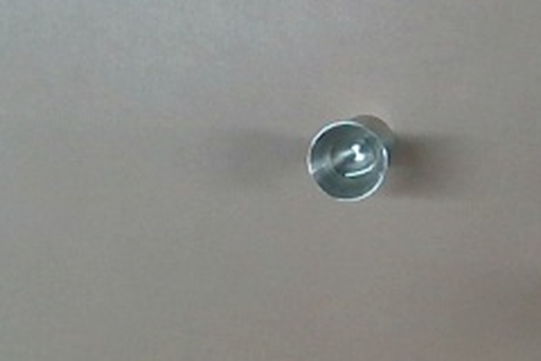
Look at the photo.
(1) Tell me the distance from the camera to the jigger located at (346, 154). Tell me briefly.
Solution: The jigger located at (346, 154) sits about 62.6 centimeters away.
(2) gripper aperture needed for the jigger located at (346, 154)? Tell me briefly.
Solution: About 5.8 centimeters across.
